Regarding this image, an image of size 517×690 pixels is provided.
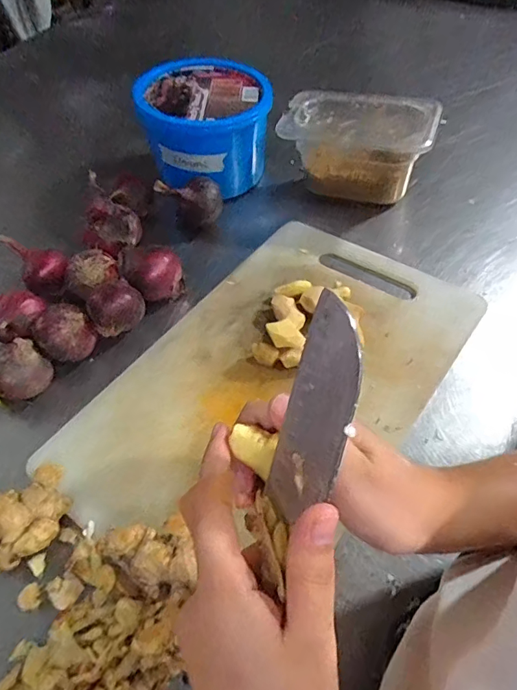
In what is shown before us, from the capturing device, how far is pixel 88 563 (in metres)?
0.36

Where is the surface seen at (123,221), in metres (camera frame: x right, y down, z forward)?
(-0.152, -0.139, 0.537)

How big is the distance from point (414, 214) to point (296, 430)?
0.48m

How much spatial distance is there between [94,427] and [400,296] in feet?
1.09

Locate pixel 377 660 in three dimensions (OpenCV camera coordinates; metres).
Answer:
(0.079, 0.210, 0.318)

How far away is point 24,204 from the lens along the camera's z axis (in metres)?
1.38

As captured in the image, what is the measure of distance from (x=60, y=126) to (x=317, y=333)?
1.32m

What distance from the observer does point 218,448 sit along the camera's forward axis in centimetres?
22.6

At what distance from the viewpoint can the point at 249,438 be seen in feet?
0.74

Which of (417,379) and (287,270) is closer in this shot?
(417,379)

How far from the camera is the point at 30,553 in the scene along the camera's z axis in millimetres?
358

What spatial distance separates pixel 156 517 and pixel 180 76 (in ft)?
1.76

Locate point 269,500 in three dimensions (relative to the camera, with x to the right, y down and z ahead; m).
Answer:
(0.005, 0.072, 0.221)

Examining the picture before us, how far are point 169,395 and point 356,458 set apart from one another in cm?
25.7

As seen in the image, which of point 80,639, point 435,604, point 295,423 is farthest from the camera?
point 80,639

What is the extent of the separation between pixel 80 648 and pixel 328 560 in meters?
0.23

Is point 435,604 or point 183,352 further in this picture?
point 183,352

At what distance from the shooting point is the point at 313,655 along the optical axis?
18.2cm

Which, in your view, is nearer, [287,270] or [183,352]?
[183,352]

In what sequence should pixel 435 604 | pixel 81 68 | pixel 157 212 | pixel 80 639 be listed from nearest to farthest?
pixel 435 604 < pixel 80 639 < pixel 157 212 < pixel 81 68

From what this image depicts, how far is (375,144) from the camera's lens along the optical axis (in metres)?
0.53

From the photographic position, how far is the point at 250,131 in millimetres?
601

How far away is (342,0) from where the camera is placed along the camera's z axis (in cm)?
115.2
